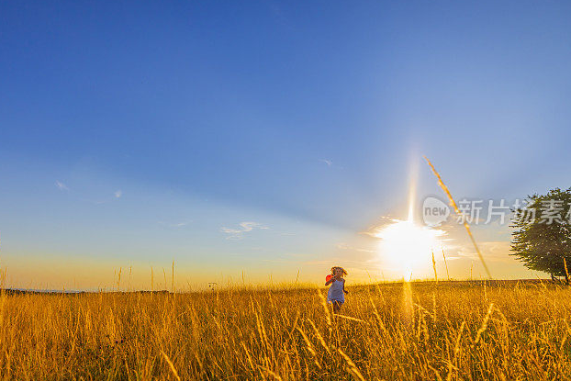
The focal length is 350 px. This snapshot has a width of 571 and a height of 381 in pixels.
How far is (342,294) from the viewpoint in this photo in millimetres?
7563

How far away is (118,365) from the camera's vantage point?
3.17 meters

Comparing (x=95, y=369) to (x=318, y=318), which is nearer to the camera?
(x=95, y=369)

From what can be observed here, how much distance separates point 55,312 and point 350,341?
5932 mm

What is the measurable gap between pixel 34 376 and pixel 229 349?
190cm

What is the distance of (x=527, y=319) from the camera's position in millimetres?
5733

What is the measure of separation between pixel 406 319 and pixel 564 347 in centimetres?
246

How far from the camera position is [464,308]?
21.1ft

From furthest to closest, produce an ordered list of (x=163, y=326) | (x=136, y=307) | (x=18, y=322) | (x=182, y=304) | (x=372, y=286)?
(x=372, y=286), (x=182, y=304), (x=136, y=307), (x=18, y=322), (x=163, y=326)

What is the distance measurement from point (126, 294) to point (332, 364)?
804cm

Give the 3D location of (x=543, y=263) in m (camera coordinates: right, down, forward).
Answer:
(19.86, 5.80, 28.46)

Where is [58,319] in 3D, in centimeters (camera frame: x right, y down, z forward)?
(-396, 226, 567)

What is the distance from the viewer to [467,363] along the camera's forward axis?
121 inches

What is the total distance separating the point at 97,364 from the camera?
3.35m

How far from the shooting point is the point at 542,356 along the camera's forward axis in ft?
11.6

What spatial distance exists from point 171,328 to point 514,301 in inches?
281

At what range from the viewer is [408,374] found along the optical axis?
278 cm

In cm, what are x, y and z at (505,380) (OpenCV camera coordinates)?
(150, 132, 245)

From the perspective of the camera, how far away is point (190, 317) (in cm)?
605

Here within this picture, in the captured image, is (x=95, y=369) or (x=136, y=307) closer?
(x=95, y=369)

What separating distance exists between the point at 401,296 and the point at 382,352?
27.8ft

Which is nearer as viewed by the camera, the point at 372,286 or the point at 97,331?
the point at 97,331

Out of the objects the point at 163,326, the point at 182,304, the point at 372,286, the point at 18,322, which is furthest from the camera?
the point at 372,286
